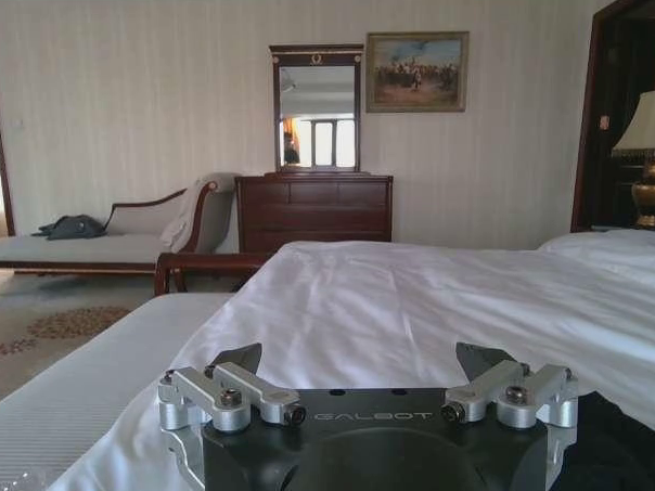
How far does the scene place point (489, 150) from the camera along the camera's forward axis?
3453 millimetres

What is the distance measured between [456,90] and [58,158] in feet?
10.909

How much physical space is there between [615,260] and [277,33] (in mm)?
2996

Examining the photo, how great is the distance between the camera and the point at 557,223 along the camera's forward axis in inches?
138.57

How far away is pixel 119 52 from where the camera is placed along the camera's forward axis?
11.362 feet

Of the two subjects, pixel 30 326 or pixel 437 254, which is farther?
pixel 30 326

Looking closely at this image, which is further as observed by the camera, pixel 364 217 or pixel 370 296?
pixel 364 217

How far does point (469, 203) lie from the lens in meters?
3.531

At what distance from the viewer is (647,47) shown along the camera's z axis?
112.76 inches

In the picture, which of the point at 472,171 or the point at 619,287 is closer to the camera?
the point at 619,287

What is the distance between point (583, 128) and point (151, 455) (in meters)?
3.754

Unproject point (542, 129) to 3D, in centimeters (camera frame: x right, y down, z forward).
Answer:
(173.3, -93.4, 340.7)

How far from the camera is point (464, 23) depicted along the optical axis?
3.307 meters

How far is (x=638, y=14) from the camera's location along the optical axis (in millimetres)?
2848

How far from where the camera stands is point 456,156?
3.476m

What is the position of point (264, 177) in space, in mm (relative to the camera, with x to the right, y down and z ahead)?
(-458, -495, 3123)

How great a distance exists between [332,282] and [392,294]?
0.623ft

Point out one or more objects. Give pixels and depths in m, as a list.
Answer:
- clothes [628,455]: 0.362 m
